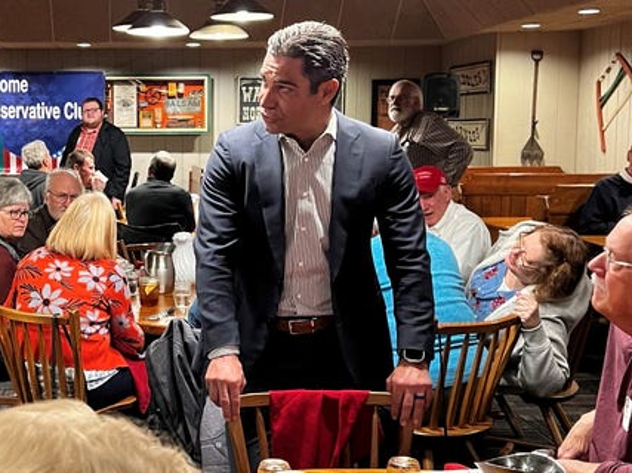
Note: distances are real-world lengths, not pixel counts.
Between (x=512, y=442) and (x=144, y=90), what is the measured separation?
7.68 metres

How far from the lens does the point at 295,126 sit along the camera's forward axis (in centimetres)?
233

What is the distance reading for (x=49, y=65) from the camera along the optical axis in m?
10.9

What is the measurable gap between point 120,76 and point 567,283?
8228mm

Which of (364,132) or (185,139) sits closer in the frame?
(364,132)

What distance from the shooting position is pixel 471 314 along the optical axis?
3370 millimetres

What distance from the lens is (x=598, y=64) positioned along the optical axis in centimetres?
919

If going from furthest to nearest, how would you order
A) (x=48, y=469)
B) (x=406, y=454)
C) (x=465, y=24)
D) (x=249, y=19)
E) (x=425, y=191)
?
(x=465, y=24) > (x=249, y=19) > (x=425, y=191) > (x=406, y=454) > (x=48, y=469)

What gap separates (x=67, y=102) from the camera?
35.4 feet

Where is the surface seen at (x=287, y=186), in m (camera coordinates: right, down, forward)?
(-0.07, -0.12, 2.39)

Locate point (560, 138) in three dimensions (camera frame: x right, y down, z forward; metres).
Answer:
(2.30, -0.93, 9.68)

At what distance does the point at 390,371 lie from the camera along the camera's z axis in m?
2.52

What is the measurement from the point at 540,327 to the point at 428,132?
2919mm

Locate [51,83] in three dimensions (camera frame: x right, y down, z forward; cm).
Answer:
(-278, -161, 1078)

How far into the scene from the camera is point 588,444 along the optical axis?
2.27 m

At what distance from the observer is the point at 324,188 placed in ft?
7.84

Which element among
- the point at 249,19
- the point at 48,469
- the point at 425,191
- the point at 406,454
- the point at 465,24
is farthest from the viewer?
the point at 465,24

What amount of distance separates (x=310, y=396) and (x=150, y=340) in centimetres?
232

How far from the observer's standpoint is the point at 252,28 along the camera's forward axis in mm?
10225

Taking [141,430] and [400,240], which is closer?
[141,430]

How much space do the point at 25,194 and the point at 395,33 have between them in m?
6.33

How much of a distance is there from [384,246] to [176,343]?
1.18 meters
